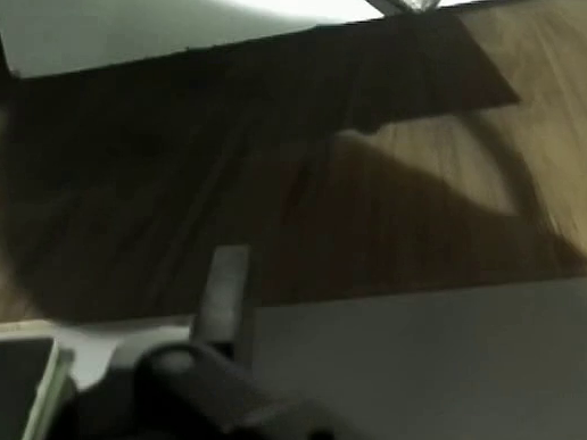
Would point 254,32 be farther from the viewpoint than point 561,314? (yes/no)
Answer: no
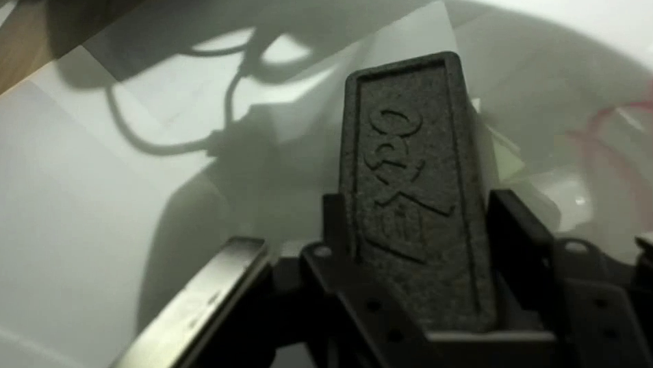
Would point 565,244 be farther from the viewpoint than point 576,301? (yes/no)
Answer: yes
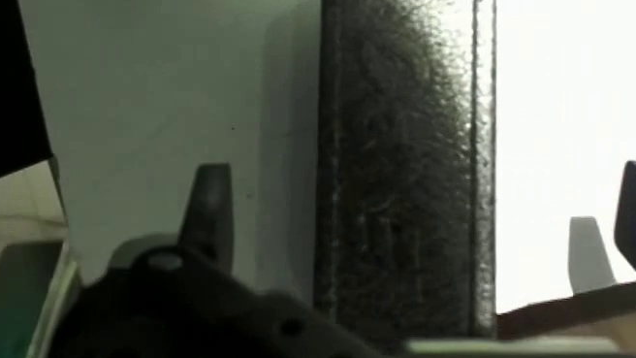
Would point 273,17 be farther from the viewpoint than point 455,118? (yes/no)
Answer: yes
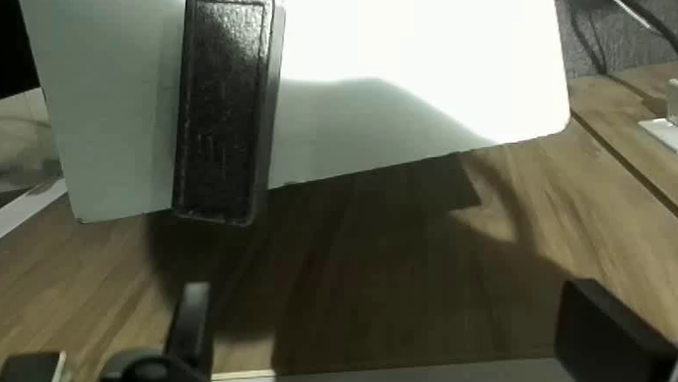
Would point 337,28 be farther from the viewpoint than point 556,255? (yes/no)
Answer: no
